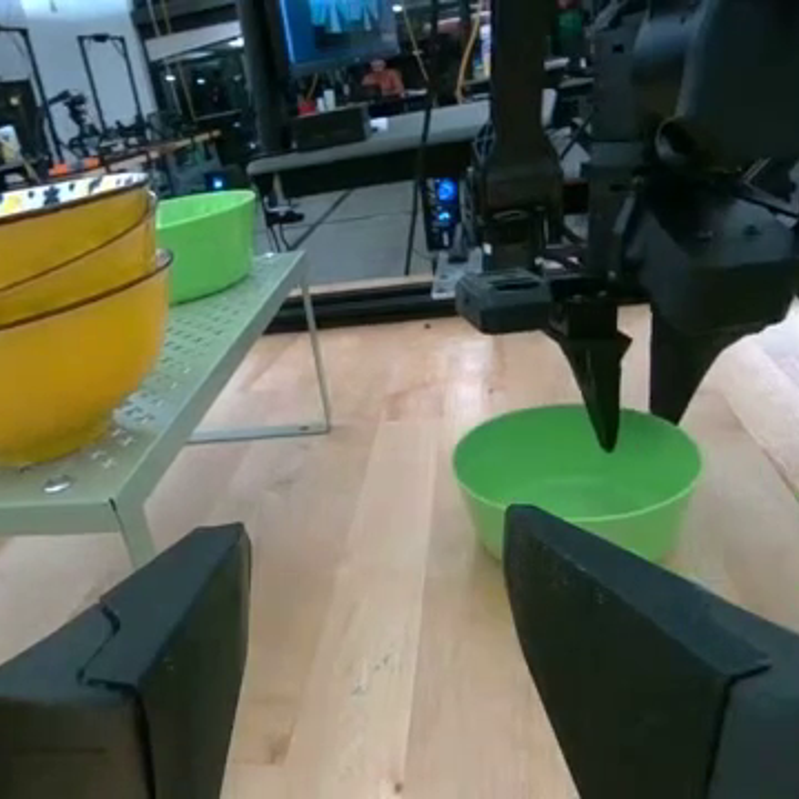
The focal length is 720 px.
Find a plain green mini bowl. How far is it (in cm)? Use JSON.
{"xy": [531, 458], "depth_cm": 40.4}
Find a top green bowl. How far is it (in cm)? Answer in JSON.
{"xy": [205, 220], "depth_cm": 41.1}
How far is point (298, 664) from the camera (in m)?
0.329
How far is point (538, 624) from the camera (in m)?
0.093
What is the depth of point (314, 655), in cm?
33.3
